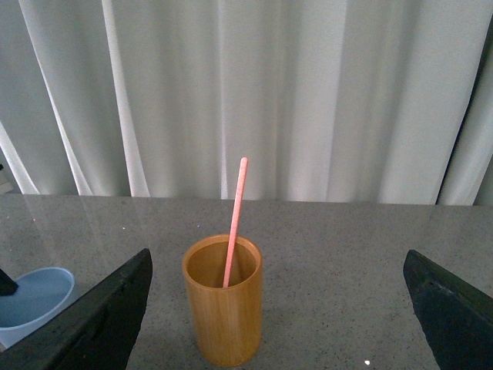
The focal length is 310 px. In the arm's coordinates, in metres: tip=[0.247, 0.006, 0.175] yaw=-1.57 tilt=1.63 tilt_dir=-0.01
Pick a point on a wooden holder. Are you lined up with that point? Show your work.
Wooden holder: at (226, 314)
Where the gripper would land if lowered vertically: below the picture
Error right in the picture ≈ -0.032 m
Error up in the picture ≈ 0.132 m
Picture right, in the arm's axes = (cos(yaw), sin(yaw)) = (cos(-1.57), sin(-1.57)) = (0.001, -1.000)
Picture up, in the arm's axes = (-sin(yaw), cos(yaw)) = (1.000, 0.001)
Move = error right · picture right + error up · picture up = -0.032 · (0.001, -1.000) + 0.132 · (1.000, 0.001) = (0.132, 0.032) m
New position = tip + move = (0.247, 0.006) + (0.132, 0.032) = (0.379, 0.038) m
Length of the move = √(0.132² + 0.032²) = 0.136 m
Lined up (within 0.02 m)? 0.136 ≥ 0.02, so no
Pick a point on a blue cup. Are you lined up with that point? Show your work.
Blue cup: at (47, 290)
Where the gripper would land if lowered vertically: below the picture
Error right in the picture ≈ -0.239 m
Error up in the picture ≈ 0.176 m
Picture right, in the arm's axes = (cos(yaw), sin(yaw)) = (cos(-1.57), sin(-1.57)) = (0.001, -1.000)
Picture up, in the arm's axes = (-sin(yaw), cos(yaw)) = (1.000, 0.001)
Move = error right · picture right + error up · picture up = -0.239 · (0.001, -1.000) + 0.176 · (1.000, 0.001) = (0.176, 0.239) m
New position = tip + move = (0.247, 0.006) + (0.176, 0.239) = (0.423, 0.245) m
Length of the move = √(0.176² + 0.239²) = 0.297 m
Lined up (within 0.02 m)? 0.297 ≥ 0.02, so no
